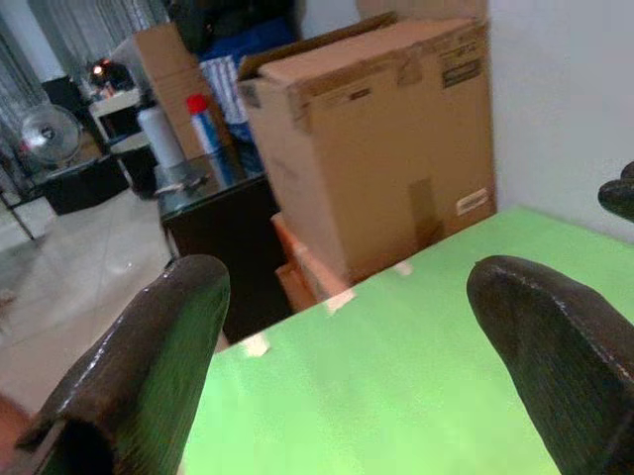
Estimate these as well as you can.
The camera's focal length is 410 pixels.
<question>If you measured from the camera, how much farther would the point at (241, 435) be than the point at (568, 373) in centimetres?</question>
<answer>37.7 cm</answer>
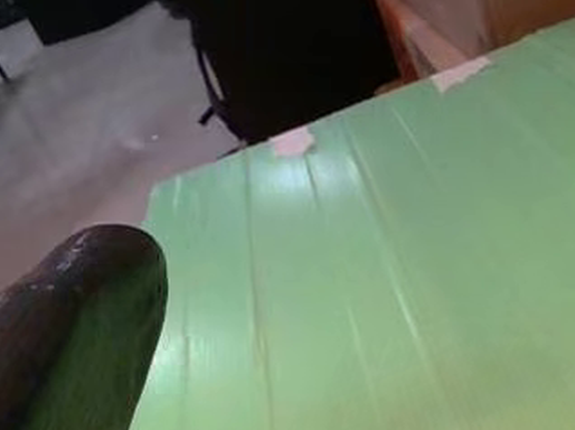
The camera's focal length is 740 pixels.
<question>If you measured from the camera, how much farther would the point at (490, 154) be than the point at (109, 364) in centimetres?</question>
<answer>35.4 cm</answer>
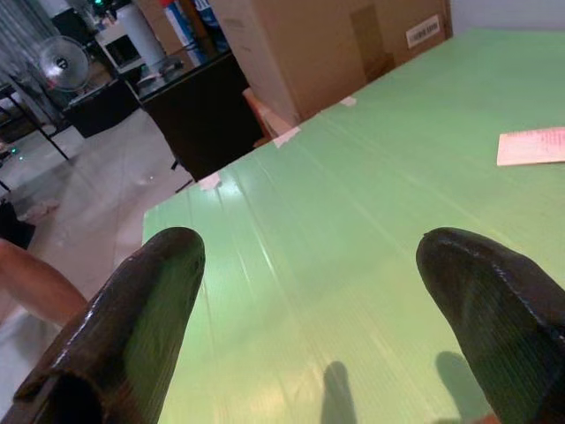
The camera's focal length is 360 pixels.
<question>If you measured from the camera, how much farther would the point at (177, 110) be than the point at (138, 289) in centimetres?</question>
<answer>86.1 cm</answer>
